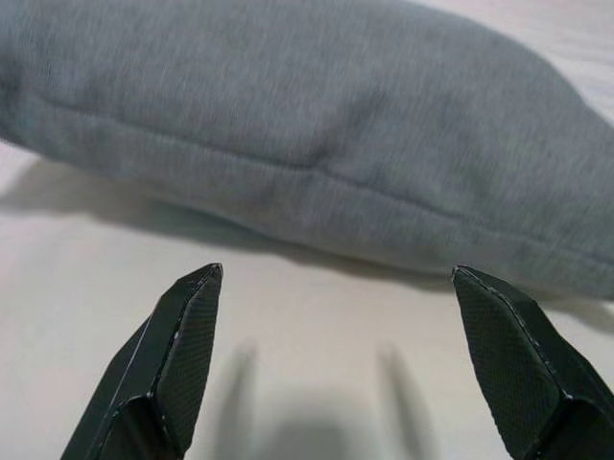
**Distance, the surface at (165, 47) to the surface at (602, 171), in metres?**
0.191 m

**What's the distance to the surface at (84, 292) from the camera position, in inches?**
I'd say 8.7 in.

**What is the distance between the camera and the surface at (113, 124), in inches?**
6.6 in.

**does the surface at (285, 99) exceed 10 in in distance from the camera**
no

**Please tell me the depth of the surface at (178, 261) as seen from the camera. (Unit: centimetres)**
Roughly 23.3 cm.

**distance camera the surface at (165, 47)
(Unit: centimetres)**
16.1 cm or so.

